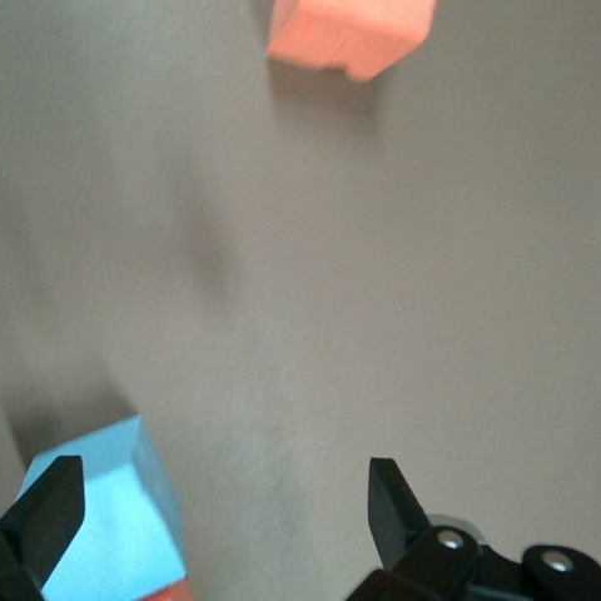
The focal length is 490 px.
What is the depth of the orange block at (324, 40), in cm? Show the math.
True size: about 7.4 cm
Edges: (269, 40), (423, 40)
Size in the image = 423 - 269 = 154 px
Distance = focal length * true size / size in the image = 490 * 7.4 / 154 = 23.5 cm
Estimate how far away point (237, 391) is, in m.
0.28
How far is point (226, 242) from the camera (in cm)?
26.3
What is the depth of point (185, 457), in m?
0.27
